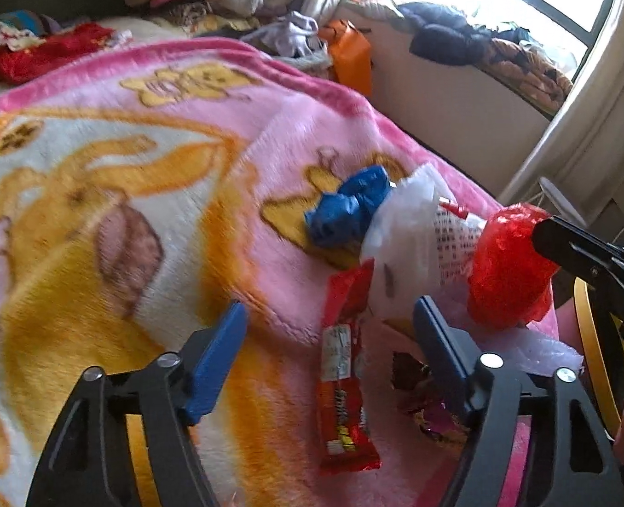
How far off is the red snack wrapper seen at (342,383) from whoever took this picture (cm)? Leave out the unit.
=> 12.2
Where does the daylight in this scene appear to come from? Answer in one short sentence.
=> It comes from a window at the upper right.
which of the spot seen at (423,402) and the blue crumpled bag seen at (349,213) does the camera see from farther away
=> blue crumpled bag
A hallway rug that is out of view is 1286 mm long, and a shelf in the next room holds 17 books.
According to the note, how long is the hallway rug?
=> 1286 mm
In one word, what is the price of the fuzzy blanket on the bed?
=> Unknown
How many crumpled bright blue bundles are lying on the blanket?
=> Just one
